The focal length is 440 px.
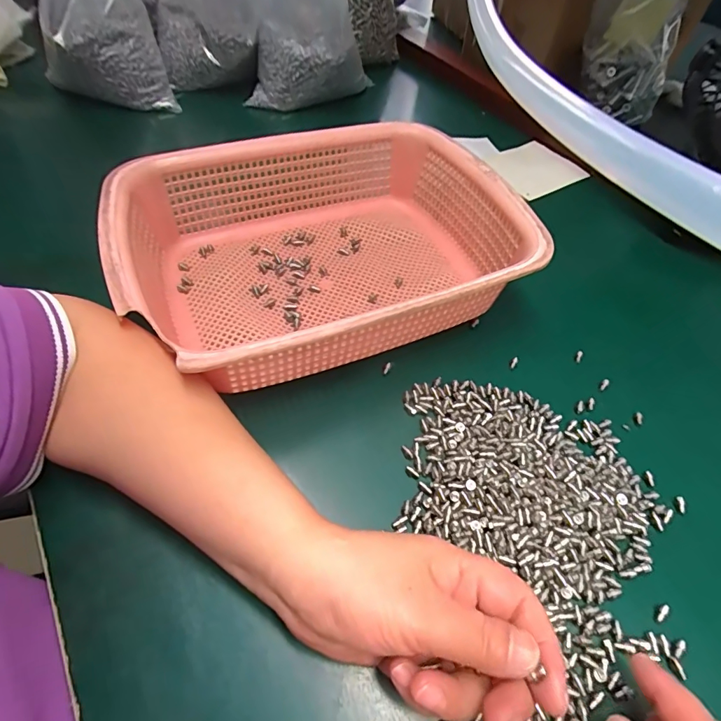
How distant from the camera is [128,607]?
23.1cm

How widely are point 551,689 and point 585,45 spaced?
66.3 cm

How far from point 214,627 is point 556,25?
695 millimetres

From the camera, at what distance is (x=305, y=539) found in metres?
0.206

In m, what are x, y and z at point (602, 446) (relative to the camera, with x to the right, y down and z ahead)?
(0.167, 0.059, 0.305)

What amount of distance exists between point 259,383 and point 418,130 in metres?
0.278

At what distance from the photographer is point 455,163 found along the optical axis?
393 millimetres

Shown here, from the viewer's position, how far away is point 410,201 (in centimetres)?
44.5

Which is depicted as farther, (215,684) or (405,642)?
(215,684)

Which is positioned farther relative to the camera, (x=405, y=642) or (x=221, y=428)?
(x=221, y=428)

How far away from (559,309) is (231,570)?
327 mm

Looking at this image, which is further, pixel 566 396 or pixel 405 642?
pixel 566 396

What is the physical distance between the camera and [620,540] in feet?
0.873

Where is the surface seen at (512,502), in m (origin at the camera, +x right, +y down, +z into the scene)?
(0.093, 0.087, 0.271)

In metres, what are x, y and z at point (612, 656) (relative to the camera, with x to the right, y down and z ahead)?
(0.132, 0.155, 0.232)

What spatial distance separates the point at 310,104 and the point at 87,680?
0.615 m

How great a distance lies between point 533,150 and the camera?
1.774 ft

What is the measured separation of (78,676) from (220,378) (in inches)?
6.40

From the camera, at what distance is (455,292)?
281 millimetres

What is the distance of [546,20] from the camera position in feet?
1.769

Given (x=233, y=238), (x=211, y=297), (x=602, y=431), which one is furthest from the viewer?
(x=233, y=238)

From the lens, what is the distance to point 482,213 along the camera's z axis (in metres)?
0.378

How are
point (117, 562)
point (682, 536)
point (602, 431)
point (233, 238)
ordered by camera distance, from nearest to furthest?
point (117, 562), point (682, 536), point (602, 431), point (233, 238)
